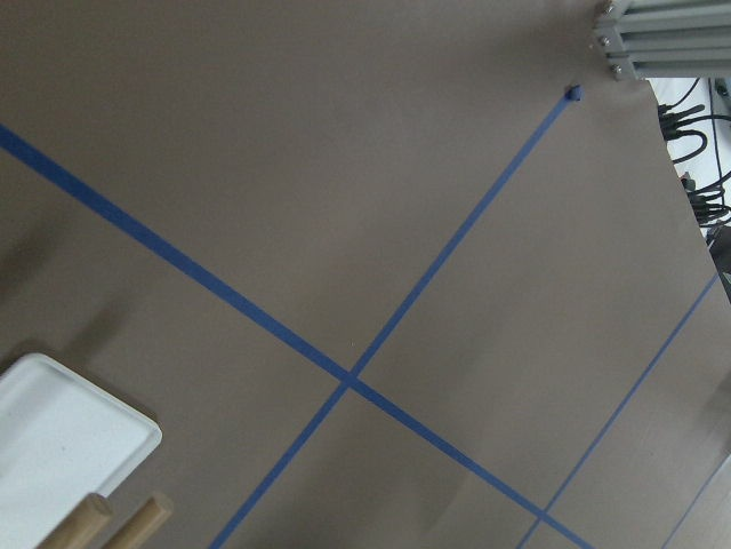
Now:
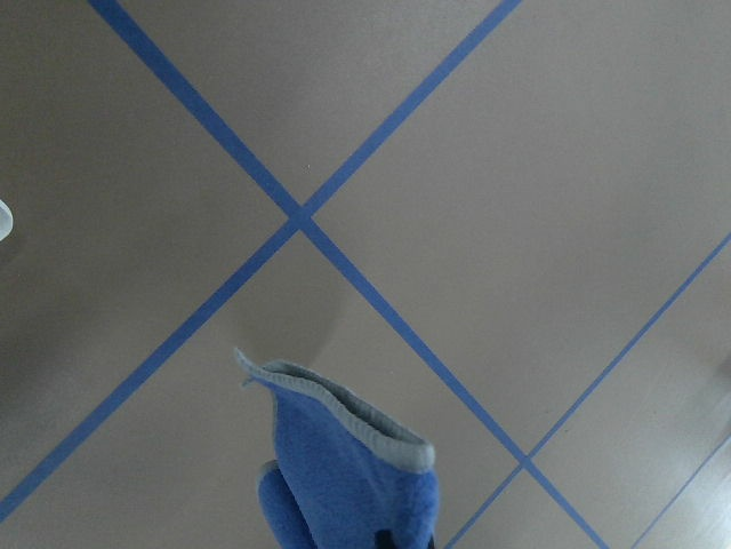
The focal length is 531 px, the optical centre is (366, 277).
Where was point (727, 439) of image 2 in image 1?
[724, 462]
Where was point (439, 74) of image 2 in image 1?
[441, 258]
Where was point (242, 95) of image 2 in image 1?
[304, 311]
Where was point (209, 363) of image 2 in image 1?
[291, 492]
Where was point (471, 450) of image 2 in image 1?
[495, 515]
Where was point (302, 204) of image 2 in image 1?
[349, 371]
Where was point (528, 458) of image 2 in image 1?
[544, 512]
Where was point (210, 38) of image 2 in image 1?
[281, 282]
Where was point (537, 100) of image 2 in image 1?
[518, 253]
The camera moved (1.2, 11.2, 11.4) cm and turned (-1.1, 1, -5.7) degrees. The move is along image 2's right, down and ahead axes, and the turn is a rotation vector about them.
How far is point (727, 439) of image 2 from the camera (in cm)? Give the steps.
Match in image 1: (724, 462)
Lens distortion: small
Without the rotation = (724, 462) rotated by (1.1, -1, 5.7) degrees = (689, 482)
Disparity in y = 482 - 439 = 43 px
Pixels from centre = 482 - 277 = 205 px
Depth = (focal length * move down - pixels from centre * move ahead) / disparity = (531 * 11.2 - 205 * 11.4) / 43 = (5947.2 - 2337) / 43 = 3610.2 / 43 = 84.0 cm
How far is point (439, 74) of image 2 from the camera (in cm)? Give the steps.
Match in image 1: (441, 258)
Lens distortion: small
Without the rotation = (441, 258) rotated by (1.1, -1, 5.7) degrees = (434, 255)
Disparity in y = 255 - 74 = 181 px
Pixels from centre = 255 - 277 = -22 px
Depth = (focal length * move down - pixels from centre * move ahead) / disparity = (531 * 11.2 - (-22) * 11.4) / 181 = (5947.2 - (-250.8)) / 181 = 6198 / 181 = 34.2 cm
